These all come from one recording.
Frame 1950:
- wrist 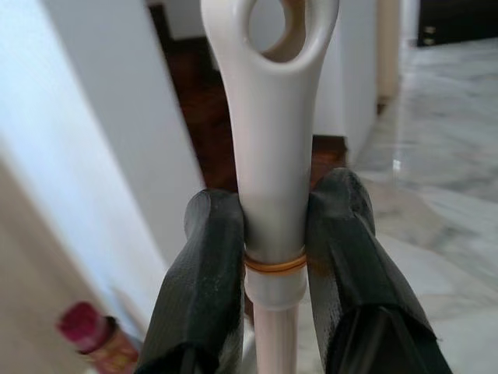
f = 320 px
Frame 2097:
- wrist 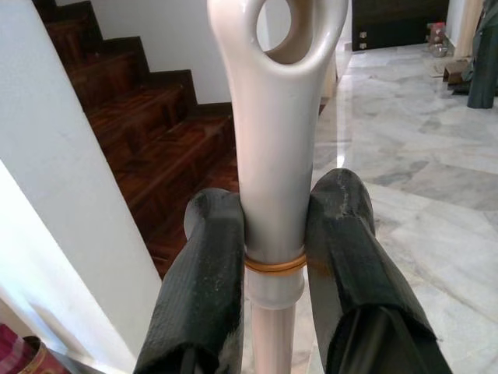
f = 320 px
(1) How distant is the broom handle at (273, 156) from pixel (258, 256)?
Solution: about 3.3 centimetres
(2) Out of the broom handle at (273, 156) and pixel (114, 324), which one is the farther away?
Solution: pixel (114, 324)
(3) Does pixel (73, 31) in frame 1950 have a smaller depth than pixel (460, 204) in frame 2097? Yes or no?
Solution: yes
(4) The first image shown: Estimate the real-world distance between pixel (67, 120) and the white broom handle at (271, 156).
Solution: about 49.5 centimetres
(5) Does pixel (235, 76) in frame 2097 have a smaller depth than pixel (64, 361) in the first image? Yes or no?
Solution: yes
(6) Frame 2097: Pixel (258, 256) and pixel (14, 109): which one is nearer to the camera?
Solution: pixel (258, 256)
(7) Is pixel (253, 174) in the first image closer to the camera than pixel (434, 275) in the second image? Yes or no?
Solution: yes
